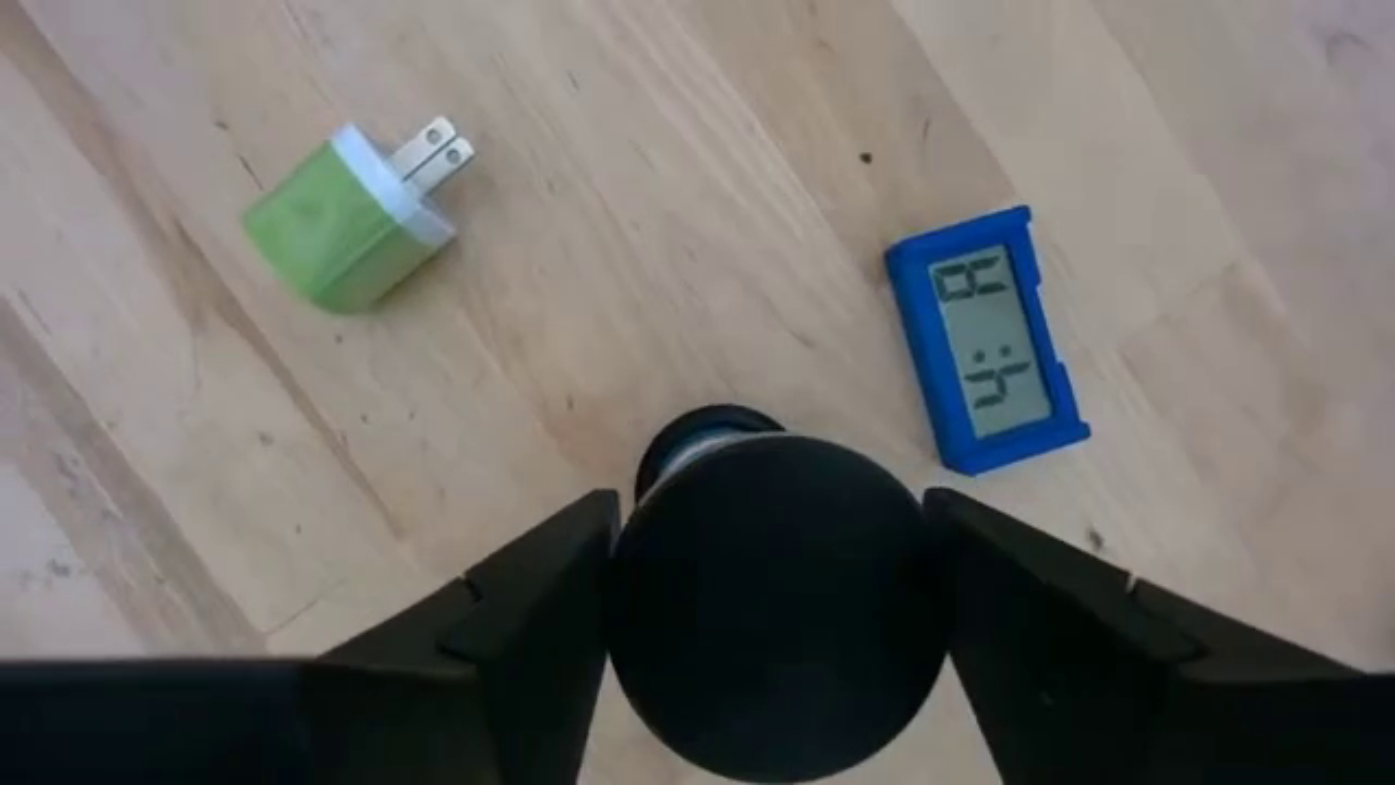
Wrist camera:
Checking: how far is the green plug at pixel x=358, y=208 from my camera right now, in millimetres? 157 millimetres
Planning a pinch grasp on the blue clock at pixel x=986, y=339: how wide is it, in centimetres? 3 centimetres
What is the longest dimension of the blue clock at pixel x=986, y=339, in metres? 0.06 metres
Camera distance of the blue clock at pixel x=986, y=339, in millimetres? 182 millimetres
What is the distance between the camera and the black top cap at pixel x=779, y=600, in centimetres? 9 centimetres
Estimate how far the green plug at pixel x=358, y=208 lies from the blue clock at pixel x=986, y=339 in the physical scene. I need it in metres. 0.15 metres
